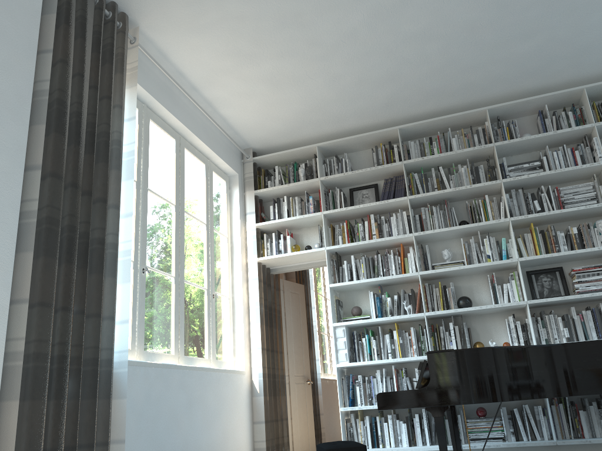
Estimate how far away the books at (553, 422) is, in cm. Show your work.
Edges: (550, 411), (556, 440)
Actual span ≈ 23.9 cm
Apparent span = √((556 - 550)² + (440 - 411)²) = 30 px
Focal length ≈ 520 px
Distance from the camera = focal length · actual span / apparent span = 520 · 23.9 / 30 = 414.3 cm
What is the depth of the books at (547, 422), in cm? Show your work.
Edges: (544, 407), (550, 439)
Actual span ≈ 26.5 cm
Apparent span = √((550 - 544)² + (439 - 407)²) = 33 px
Distance from the camera = focal length · actual span / apparent span = 520 · 26.5 / 33 = 417.6 cm
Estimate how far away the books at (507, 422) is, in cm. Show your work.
Edges: (502, 407), (510, 442)
Actual span ≈ 29.9 cm
Apparent span = √((510 - 502)² + (442 - 407)²) = 36 px
Distance from the camera = focal length · actual span / apparent span = 520 · 29.9 / 36 = 431.9 cm
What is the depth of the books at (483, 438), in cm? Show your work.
Edges: (469, 437), (504, 436)
Actual span ≈ 29.1 cm
Apparent span = √((504 - 469)² + (437 - 436)²) = 35 px
Distance from the camera = focal length · actual span / apparent span = 520 · 29.1 / 35 = 432.3 cm
